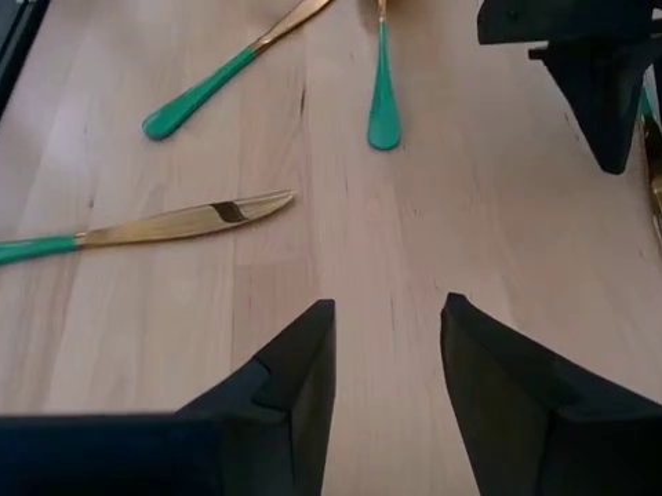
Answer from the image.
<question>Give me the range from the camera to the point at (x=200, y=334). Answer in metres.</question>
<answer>0.234 metres</answer>
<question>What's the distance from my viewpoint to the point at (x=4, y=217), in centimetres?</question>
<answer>29.2 centimetres</answer>
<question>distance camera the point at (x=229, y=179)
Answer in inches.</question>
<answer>11.1 inches</answer>
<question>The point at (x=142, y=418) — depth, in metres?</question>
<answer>0.037 metres</answer>
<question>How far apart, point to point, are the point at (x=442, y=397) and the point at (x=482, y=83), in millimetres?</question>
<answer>207 millimetres</answer>
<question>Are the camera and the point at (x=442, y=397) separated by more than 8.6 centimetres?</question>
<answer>yes</answer>
